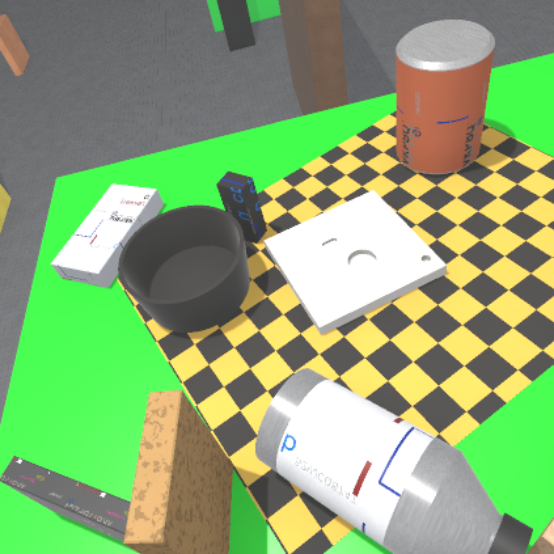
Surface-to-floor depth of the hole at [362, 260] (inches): 0.2
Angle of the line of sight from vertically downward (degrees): 40
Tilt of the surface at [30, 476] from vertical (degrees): 90
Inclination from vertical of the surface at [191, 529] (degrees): 0
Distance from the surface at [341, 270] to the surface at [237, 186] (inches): 4.2
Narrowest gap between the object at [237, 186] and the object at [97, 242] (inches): 3.6
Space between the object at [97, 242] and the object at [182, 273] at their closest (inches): 1.3
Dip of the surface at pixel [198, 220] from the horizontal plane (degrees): 83
